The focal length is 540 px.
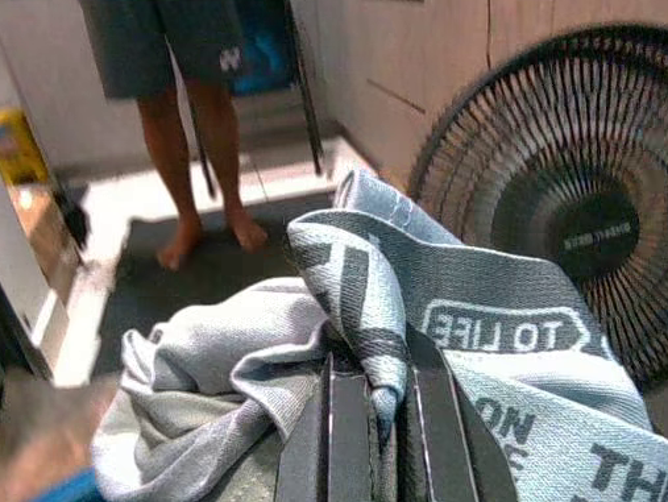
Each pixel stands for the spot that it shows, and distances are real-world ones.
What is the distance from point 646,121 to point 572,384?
0.414 meters

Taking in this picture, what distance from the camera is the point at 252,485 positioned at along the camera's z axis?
0.111 meters

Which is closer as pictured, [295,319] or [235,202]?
[295,319]

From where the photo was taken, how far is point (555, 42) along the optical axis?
444mm

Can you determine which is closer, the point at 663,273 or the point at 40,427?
the point at 663,273

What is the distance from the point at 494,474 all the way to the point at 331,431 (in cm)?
2.2

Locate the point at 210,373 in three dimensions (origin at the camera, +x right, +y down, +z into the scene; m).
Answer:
(-0.031, 0.031, 0.134)

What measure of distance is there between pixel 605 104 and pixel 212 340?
0.435 m

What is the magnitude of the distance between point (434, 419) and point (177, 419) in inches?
3.16

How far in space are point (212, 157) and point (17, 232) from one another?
54.6 cm

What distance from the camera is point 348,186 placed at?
0.499 feet

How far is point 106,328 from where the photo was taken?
3.955 feet

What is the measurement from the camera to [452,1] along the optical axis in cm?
110.5

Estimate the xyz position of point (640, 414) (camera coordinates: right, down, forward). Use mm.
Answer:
(70, 37, 124)

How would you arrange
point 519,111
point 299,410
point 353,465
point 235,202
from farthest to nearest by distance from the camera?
point 235,202
point 519,111
point 299,410
point 353,465

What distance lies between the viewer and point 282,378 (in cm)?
10.4

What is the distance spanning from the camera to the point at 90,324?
4.010 ft

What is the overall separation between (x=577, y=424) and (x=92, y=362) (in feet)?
3.787

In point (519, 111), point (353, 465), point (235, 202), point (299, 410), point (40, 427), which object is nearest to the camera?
point (353, 465)

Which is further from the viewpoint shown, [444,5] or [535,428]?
[444,5]

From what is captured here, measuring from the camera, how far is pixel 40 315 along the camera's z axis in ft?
3.568

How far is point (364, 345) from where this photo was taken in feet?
0.283

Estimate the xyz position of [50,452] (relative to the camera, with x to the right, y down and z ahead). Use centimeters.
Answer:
(-49.2, 35.0, 89.8)
